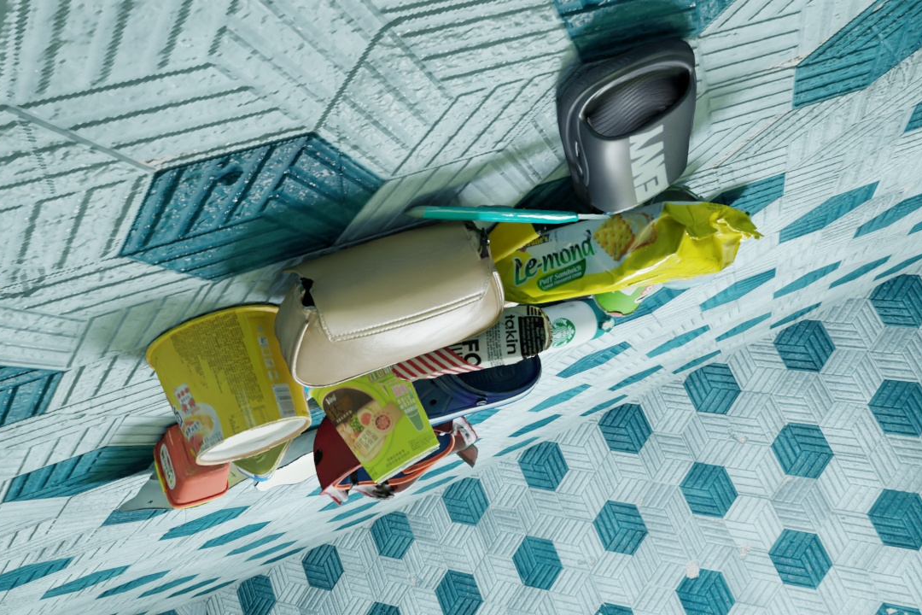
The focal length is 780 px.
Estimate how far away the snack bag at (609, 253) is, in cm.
78.0
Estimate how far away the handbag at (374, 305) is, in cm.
69.2
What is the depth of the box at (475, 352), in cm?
79.6
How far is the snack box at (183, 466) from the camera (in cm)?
94.9
